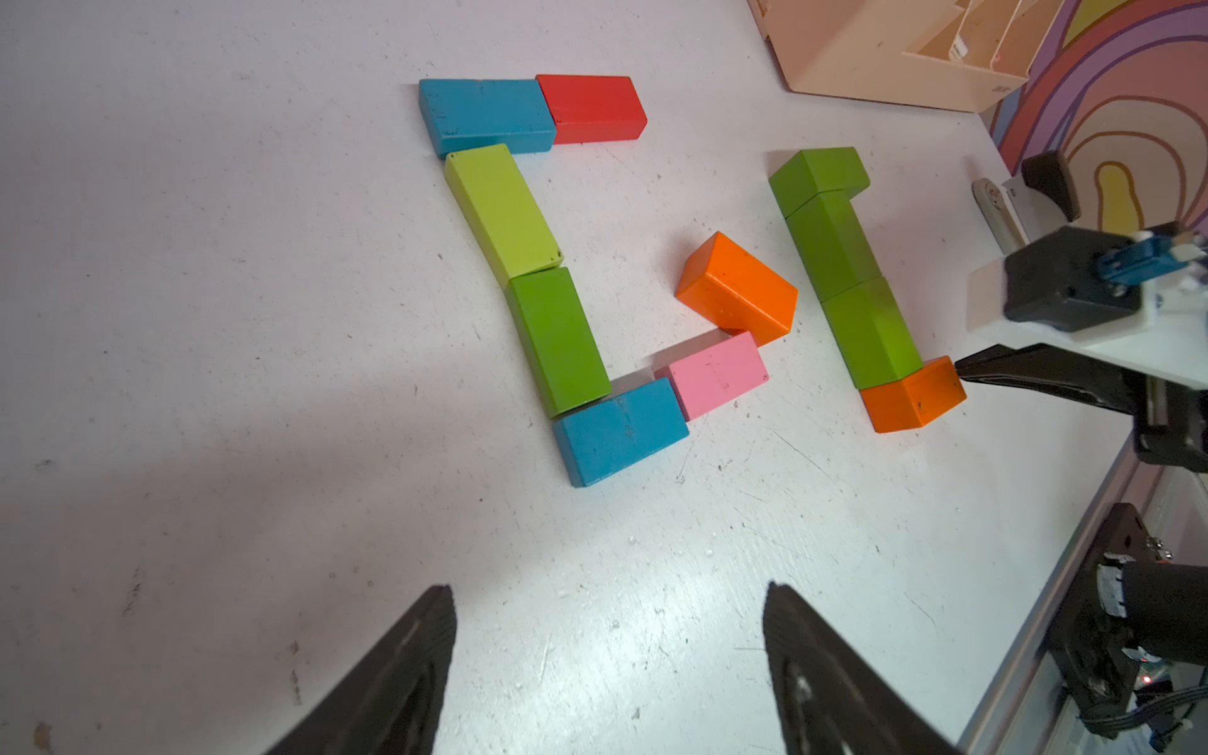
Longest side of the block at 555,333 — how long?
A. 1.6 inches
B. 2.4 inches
B
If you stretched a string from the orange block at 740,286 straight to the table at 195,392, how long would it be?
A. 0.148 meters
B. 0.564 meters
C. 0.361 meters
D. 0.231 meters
D
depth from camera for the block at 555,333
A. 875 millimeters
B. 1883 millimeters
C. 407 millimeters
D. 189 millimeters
D
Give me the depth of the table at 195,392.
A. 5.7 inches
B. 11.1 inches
A
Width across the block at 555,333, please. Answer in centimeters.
3.1 centimeters.
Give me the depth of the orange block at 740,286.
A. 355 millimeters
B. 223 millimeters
B
